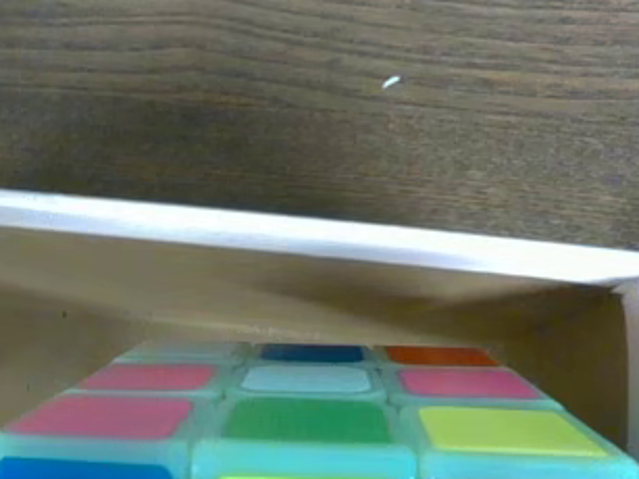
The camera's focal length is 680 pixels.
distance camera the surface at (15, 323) Depth: 18.9 centimeters.
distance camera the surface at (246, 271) Depth: 10.7 centimeters.
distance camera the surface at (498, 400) Depth: 7.7 centimeters.
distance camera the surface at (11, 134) Depth: 20.7 centimeters.
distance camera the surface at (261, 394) Depth: 7.4 centimeters.
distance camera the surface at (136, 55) Depth: 21.3 centimeters.
